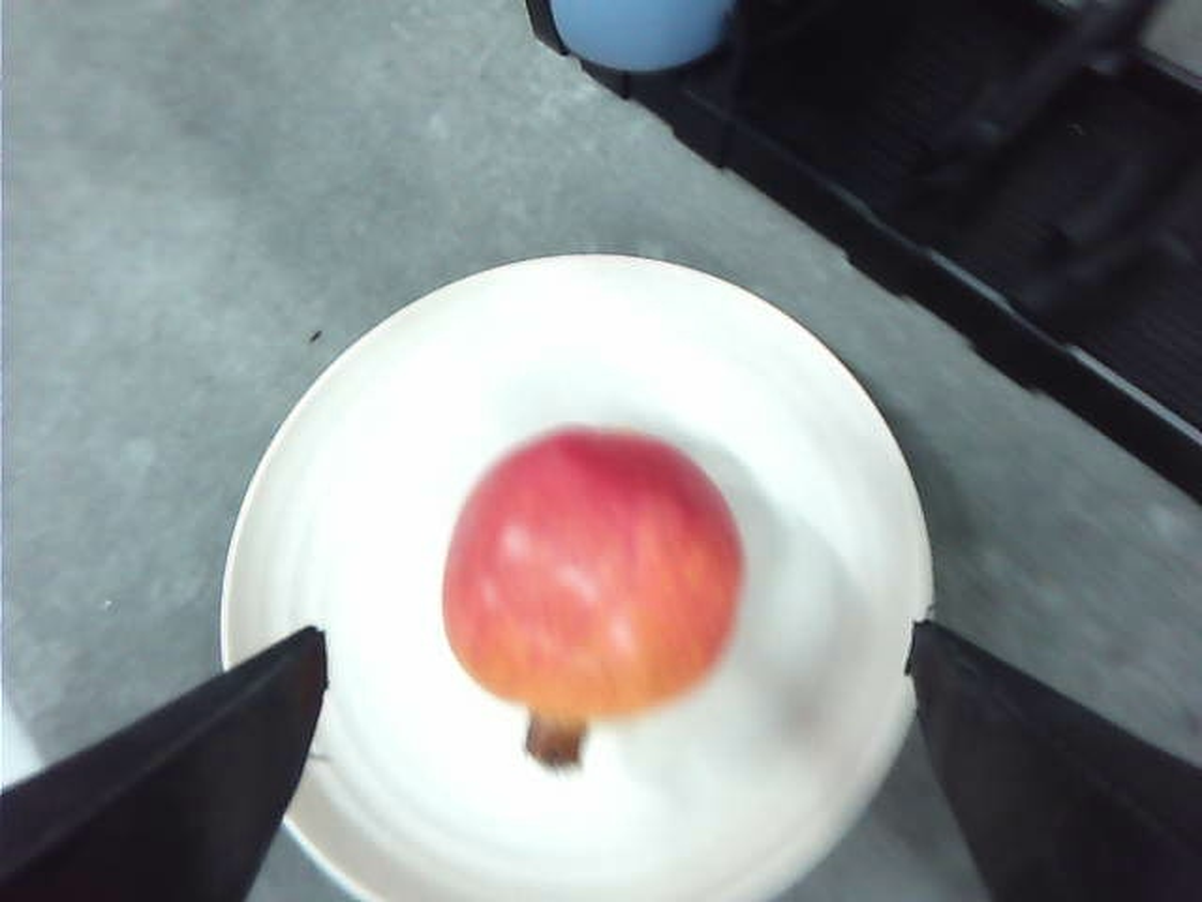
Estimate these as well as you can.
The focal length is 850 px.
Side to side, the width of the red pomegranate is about 7.6 centimeters.
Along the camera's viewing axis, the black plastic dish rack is 26.7 centimeters out.
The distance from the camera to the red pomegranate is 18.8 centimeters.
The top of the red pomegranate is 7.3 centimeters above the countertop.
